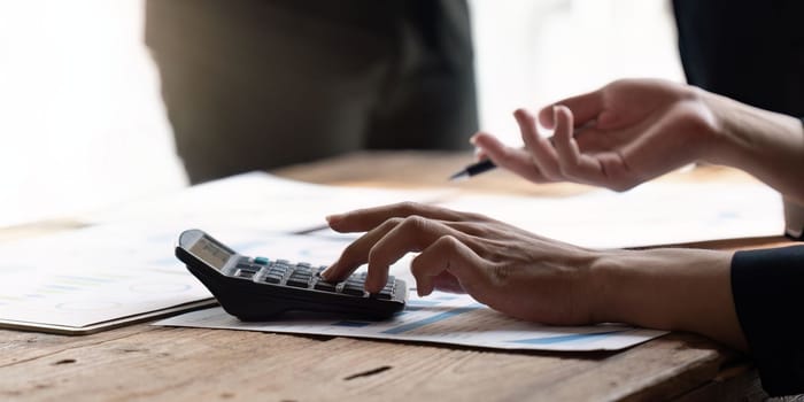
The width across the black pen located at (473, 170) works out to 0.4in.
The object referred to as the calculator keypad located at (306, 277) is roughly 4.0in long.
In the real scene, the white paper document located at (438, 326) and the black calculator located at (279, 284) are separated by 4.2in, point to point.
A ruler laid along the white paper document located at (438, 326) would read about 12.0in.
